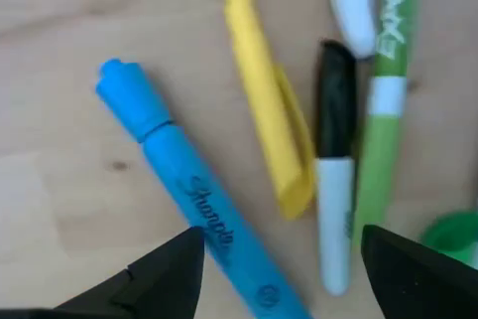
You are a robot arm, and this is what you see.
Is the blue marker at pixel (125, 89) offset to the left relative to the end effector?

yes

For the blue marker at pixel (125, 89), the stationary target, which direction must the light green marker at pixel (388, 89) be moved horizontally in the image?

left

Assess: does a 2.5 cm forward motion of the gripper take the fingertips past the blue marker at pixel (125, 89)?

yes

